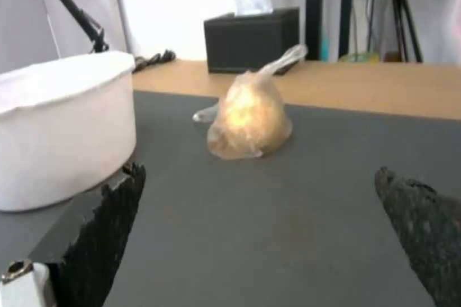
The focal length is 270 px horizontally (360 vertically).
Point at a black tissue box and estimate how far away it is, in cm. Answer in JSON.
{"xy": [252, 40], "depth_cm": 61.5}
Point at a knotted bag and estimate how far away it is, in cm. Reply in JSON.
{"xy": [250, 116], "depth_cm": 34.1}
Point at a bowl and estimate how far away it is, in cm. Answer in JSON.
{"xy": [49, 124], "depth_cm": 27.2}
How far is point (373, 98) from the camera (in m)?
0.455
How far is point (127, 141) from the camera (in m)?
0.366
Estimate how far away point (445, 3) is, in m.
2.228
